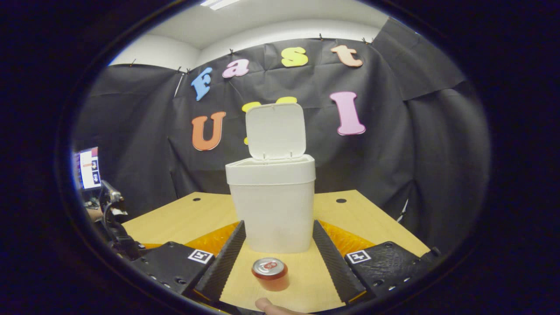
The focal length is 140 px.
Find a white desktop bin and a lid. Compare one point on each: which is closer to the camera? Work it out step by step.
White desktop bin: pixel (271, 178), depth ≈ 27.1 cm
Lid: pixel (274, 119), depth ≈ 43.6 cm
Depths: 27.1 < 43.6
Closer to the camera: white desktop bin
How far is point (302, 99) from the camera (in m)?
0.753
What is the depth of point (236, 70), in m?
0.818
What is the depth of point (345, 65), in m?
0.638
